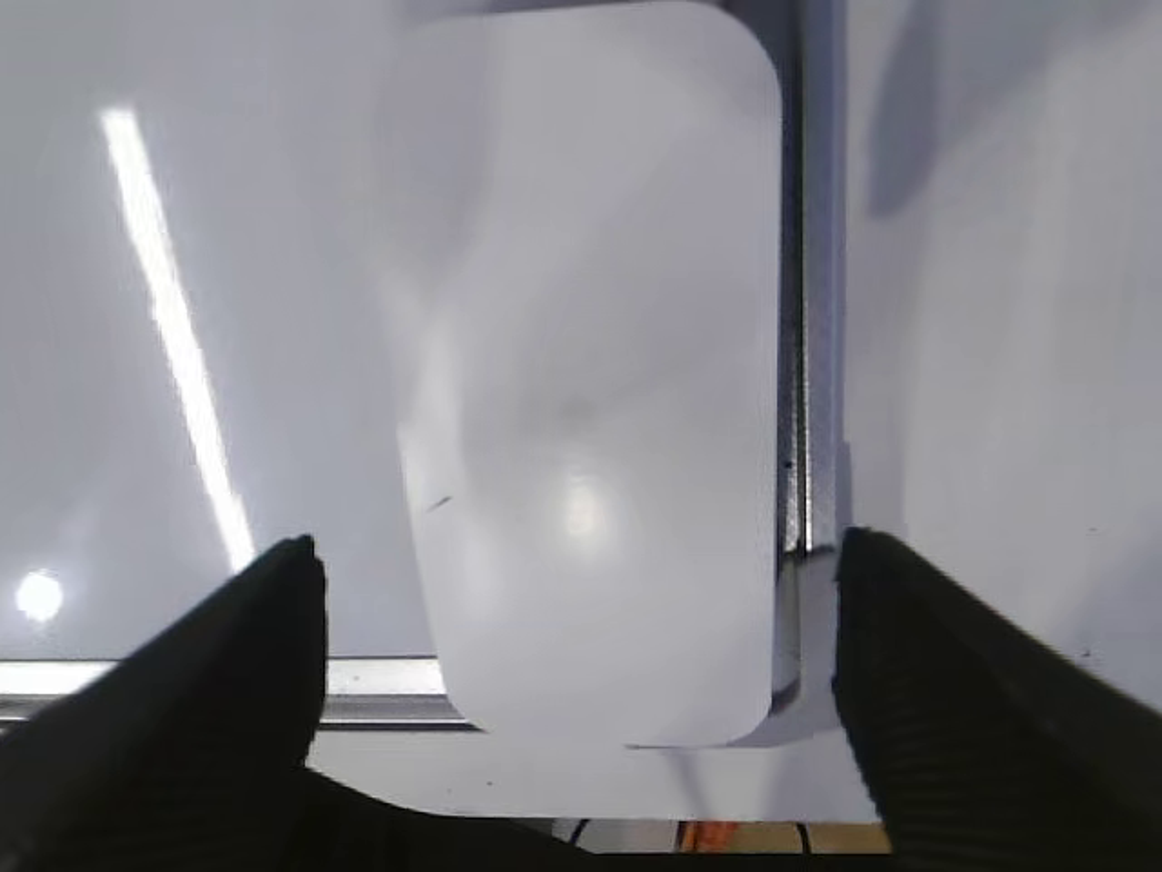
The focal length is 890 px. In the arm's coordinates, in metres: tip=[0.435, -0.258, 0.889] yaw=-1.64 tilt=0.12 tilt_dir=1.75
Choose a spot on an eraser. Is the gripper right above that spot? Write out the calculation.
Eraser: at (583, 366)
Spot straight below the gripper: (591, 496)
Offset right in the image ≈ -0.003 m
Offset up in the image ≈ 0.023 m
Image right, in the arm's axes = (cos(yaw), sin(yaw)) = (cos(-1.64), sin(-1.64)) = (-0.069, -0.998)
Image up, in the arm's axes = (-sin(yaw), cos(yaw)) = (0.998, -0.069)
Move = offset right × image right + offset up × image up = -0.003 × (-0.069, -0.998) + 0.023 × (0.998, -0.069) = (0.023, 0.001) m
New position = tip + move = (0.435, -0.258) + (0.023, 0.001) = (0.458, -0.257) m
Distance to move = √(0.023² + 0.001²) = 0.023 m
Lined up (within 0.02 m)? 0.023 ≥ 0.02, so no
